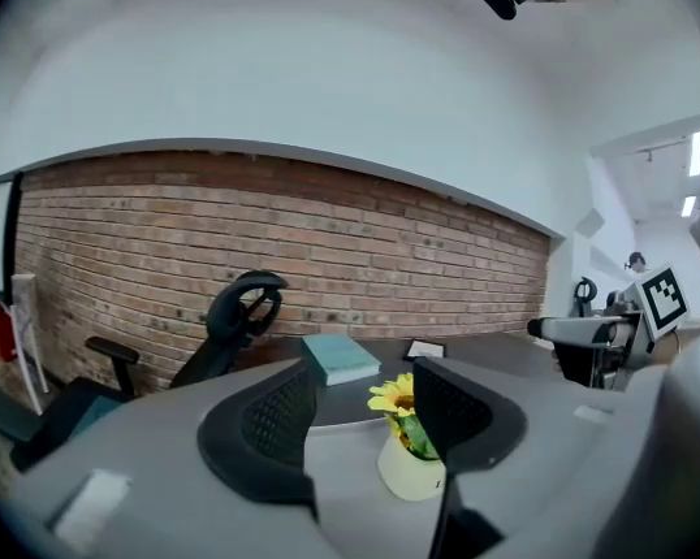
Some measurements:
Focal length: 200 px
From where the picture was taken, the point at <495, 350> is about 711 millimeters away.
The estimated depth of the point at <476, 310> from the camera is 904 millimeters.
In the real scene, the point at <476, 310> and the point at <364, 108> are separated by 1049 millimeters, point to point.
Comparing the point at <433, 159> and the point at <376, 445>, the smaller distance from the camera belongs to the point at <376, 445>.
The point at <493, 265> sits 903 millimeters from the camera.
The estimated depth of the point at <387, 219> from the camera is 758 millimeters.
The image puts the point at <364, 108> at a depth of 558 millimeters.
